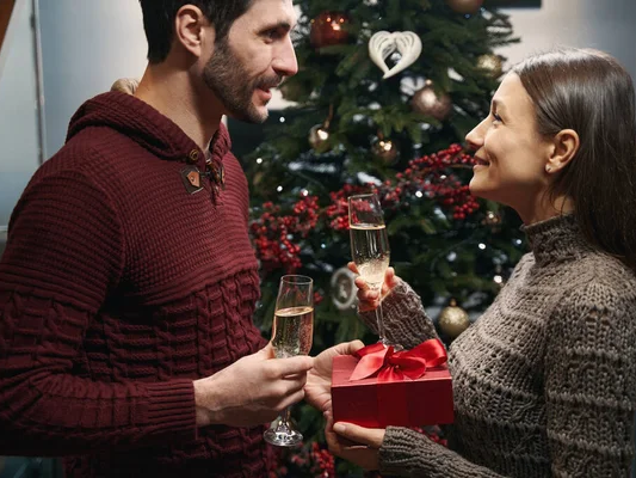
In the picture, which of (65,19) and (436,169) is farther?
(65,19)

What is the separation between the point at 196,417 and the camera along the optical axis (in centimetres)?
138

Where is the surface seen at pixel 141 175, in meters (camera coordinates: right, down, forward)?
(-0.34, -0.12, 1.44)

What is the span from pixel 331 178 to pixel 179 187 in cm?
167

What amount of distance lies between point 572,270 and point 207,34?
2.91 ft

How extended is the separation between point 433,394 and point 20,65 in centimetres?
243

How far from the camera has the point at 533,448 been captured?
1.49 meters

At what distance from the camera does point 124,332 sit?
1438 mm

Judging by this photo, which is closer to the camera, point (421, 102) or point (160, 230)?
point (160, 230)

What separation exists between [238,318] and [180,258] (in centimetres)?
22

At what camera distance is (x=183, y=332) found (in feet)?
4.87

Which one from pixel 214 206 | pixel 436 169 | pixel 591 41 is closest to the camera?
pixel 214 206

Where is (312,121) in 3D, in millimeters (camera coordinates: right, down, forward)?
(-25, -489, 3067)

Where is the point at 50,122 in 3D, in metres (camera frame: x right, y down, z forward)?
(-1.29, -0.56, 3.58)

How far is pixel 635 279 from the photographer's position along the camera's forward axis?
57.0 inches

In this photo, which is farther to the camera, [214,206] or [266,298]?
[266,298]

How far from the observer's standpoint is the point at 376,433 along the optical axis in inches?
60.1

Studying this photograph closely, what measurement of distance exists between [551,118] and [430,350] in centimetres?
54

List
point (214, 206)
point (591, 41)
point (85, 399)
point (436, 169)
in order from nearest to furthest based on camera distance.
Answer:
point (85, 399)
point (214, 206)
point (436, 169)
point (591, 41)

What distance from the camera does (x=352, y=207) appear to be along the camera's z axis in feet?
5.50

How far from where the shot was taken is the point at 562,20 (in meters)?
3.52

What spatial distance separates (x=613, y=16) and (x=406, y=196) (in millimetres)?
1483

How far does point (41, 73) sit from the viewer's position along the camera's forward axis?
331 centimetres
